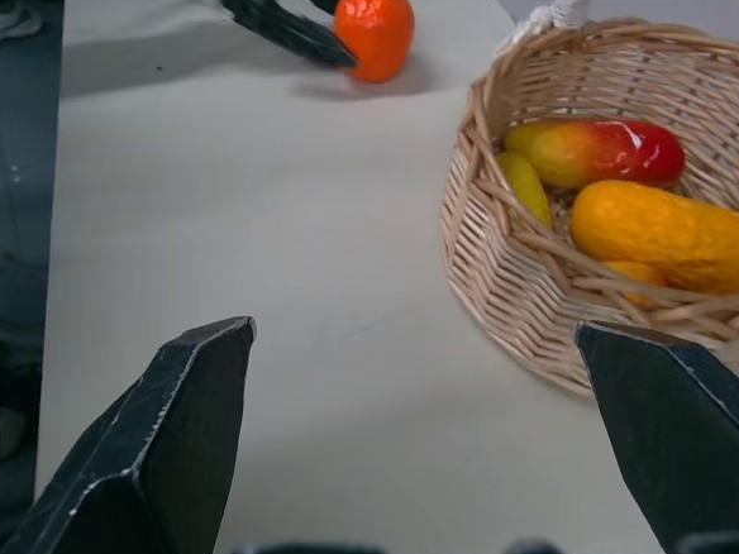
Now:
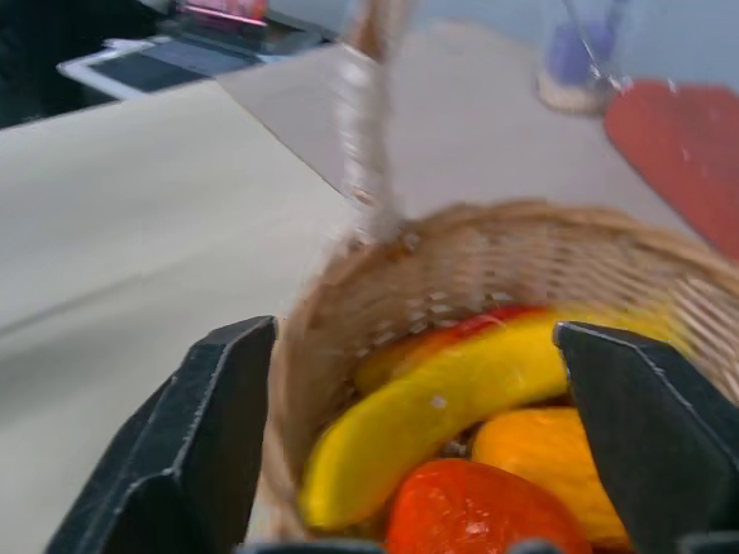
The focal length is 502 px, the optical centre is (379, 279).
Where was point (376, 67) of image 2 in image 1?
out of view
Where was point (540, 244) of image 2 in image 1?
[682, 72]
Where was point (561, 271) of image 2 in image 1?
[690, 99]
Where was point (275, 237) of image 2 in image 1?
[447, 34]
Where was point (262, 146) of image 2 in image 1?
out of view
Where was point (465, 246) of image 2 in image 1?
[622, 57]
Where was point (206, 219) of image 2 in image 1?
hidden
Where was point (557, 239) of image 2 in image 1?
[697, 69]
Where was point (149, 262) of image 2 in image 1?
hidden
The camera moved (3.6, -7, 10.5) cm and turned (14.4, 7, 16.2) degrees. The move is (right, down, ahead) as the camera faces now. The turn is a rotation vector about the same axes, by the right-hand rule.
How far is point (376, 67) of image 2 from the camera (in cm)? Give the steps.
In image 1: out of view, so can't triangulate
Depth ≈ 15.5 cm
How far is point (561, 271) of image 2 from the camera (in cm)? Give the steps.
In image 1: (690, 99)
Lens distortion: small
With the camera's turn undone = (690, 99) rotated by (-14.4, -7, -16.2) degrees = (556, 176)
Parallax in y = 176 - 271 = -95 px
Pixels from centre = 176 - 279 = -103 px
Depth = (focal length · move down - pixels from centre · move ahead) / parallax = (502 · (-7) - (-103) · 10.5) / (-95) = (-3514 - (-1081.5)) / (-95) = -2432.5 / (-95) = 25.6 cm
